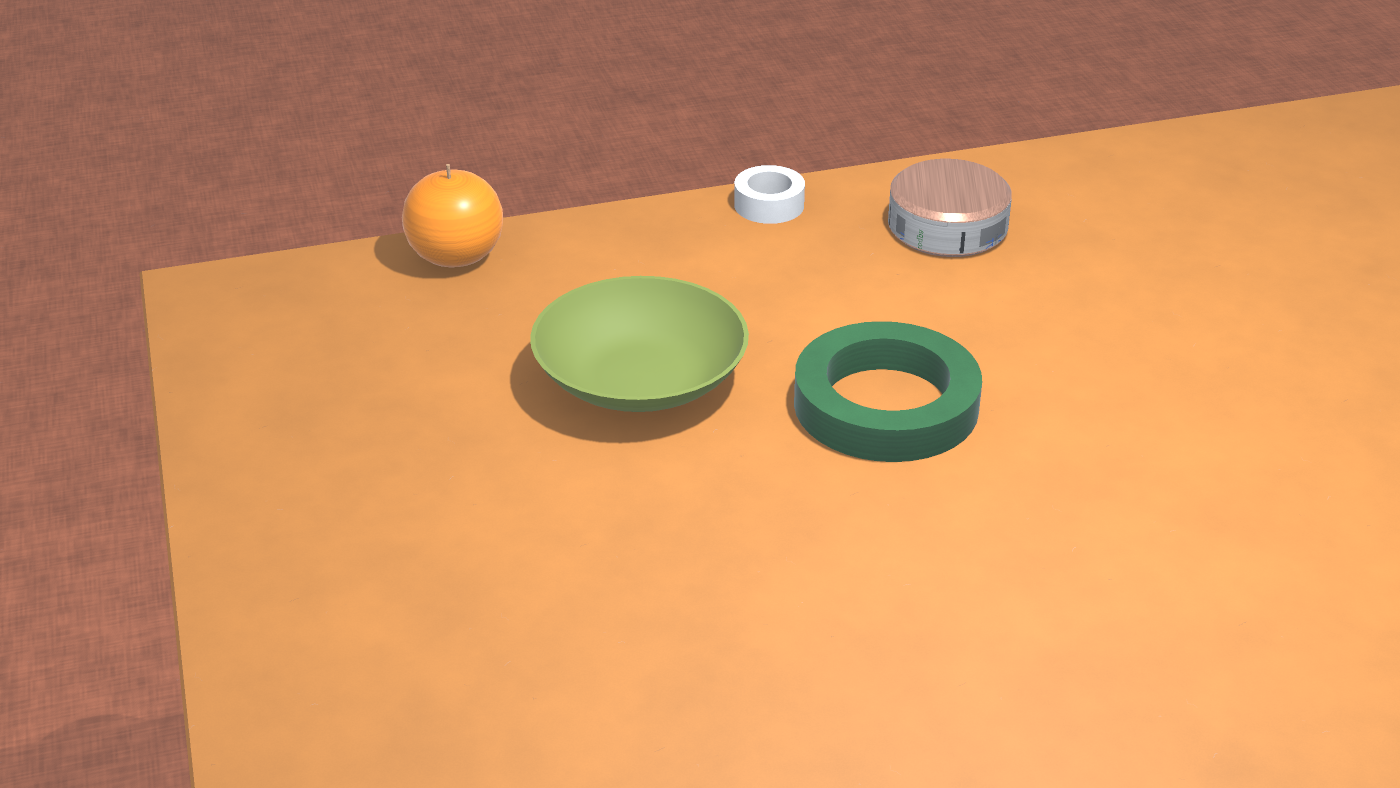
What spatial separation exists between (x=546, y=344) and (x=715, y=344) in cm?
10.8

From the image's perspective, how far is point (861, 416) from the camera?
113.3cm

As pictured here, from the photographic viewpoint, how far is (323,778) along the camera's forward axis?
93.5 centimetres

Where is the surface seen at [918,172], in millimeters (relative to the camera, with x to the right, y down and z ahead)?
(155, -157, 1347)

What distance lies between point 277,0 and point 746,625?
2816 millimetres

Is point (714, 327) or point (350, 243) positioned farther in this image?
point (350, 243)

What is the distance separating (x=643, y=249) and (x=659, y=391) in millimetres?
175

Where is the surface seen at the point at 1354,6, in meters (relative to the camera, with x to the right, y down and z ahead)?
(1.224, -0.725, 3.550)

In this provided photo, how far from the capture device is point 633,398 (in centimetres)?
113.3

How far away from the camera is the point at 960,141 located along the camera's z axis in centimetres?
313.1

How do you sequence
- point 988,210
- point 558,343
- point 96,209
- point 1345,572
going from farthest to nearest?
point 96,209 → point 988,210 → point 558,343 → point 1345,572

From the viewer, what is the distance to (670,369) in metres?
1.21

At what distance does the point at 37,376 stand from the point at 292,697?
5.810 ft

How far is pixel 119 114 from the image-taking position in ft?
10.53

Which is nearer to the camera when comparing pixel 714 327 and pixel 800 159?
pixel 714 327

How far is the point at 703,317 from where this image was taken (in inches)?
48.33

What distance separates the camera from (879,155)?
3.09 meters
